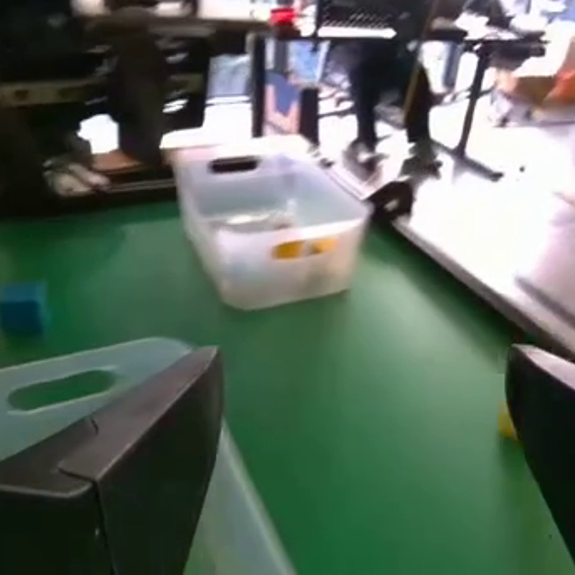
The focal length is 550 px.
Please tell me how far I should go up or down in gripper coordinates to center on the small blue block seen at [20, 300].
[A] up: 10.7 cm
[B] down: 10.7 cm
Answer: B
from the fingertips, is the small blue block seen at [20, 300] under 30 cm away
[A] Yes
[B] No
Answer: B
